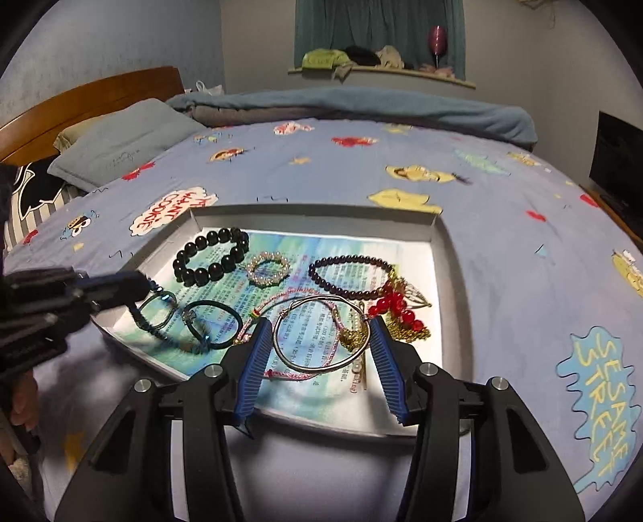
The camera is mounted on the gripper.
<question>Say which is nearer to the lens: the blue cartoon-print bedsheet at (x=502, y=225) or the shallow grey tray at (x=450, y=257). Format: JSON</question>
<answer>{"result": "shallow grey tray"}</answer>
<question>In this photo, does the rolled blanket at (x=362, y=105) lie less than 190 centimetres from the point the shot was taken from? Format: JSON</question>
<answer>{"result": true}</answer>
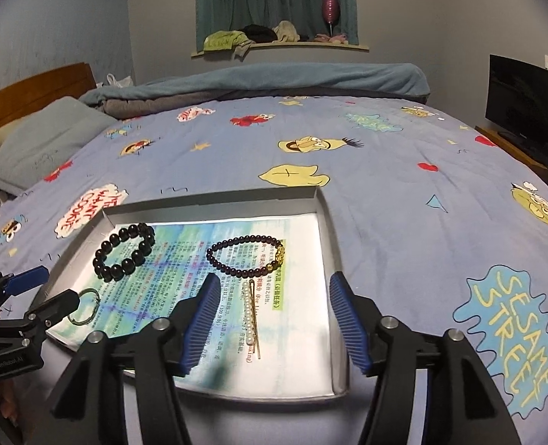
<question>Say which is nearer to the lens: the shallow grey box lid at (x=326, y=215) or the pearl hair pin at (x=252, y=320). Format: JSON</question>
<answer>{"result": "pearl hair pin"}</answer>
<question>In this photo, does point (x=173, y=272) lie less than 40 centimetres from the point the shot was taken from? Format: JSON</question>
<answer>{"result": true}</answer>
